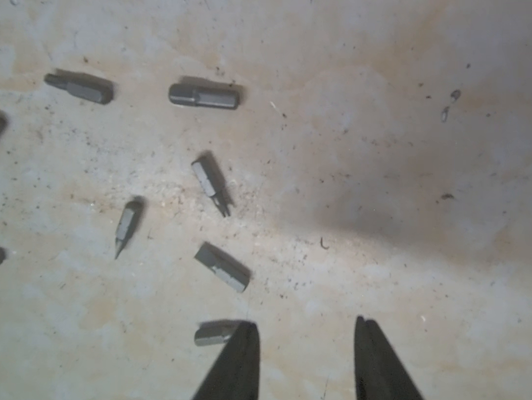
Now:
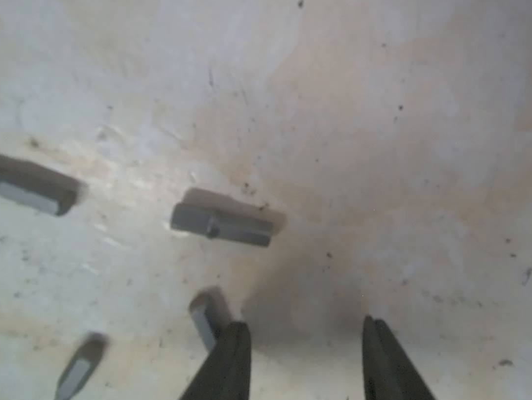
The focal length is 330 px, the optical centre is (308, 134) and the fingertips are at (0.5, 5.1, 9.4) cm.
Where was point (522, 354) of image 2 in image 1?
[459, 187]
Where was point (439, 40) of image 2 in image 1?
out of view
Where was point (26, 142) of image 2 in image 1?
[81, 60]
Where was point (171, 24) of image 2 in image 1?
out of view
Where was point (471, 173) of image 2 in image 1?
[377, 33]
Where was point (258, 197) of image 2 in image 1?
[227, 77]
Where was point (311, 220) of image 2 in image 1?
[267, 88]
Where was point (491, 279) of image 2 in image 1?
[415, 120]
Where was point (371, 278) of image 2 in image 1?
[319, 131]
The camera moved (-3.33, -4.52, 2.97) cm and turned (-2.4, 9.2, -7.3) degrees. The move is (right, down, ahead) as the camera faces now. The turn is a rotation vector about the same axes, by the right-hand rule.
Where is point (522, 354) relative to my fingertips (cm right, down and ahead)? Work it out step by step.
Same point in image 1: (459, 187)
Lens distortion: small
With the camera's turn undone = (459, 187) rotated by (2.4, -9.2, 7.3) degrees = (392, 185)
Disparity in y = 185 − 354 = -169 px
Pixels from centre = 185 − 134 = 51 px
Depth = (focal length × move down − pixels from centre × move ahead) / disparity = (330 × (-4.52) − 51 × 2.97) / (-169) = (-1491.6 − 151.47) / (-169) = -1643.07 / (-169) = 9.7 cm
Right of the camera ≈ 6.3 cm
Down from the camera ≈ 6.0 cm
Offset = (right, down, depth) − fingertips = (6.3, 6.0, 9.7) − (0.5, 5.1, 9.4) = (5.8, 0.9, 0.3) cm
If I closed now, would that point be between the fingertips? no
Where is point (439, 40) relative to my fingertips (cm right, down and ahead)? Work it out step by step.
Same point in image 1: out of view, so can't triangulate
Depth by eye ≈ 7.8 cm
Right of the camera = (x − centre x) × depth / focal length = (439 − 308) × 7.8 / 330 = 3.1 cm
Down from the camera = (y − centre y) × depth / focal length = (40 − 134) × 7.8 / 330 = -2.2 cm
Offset = (right, down, depth) − fingertips = (3.1, -2.2, 7.8) − (0.5, 5.1, 9.4) = (2.6, -7.3, -1.6) cm
If I closed now, would that point be between the fingertips? no
